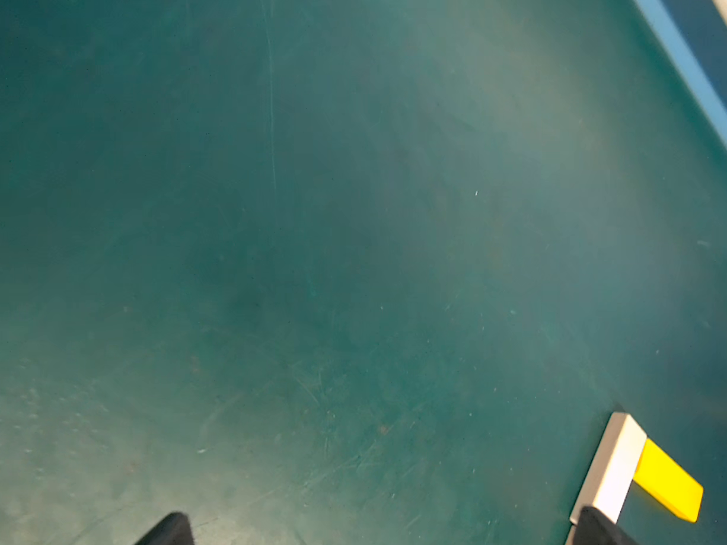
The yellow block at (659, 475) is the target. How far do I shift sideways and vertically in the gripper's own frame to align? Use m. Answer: right by 0.220 metres and down by 0.191 metres
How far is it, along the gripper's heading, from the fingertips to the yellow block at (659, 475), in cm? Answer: around 15.2 centimetres
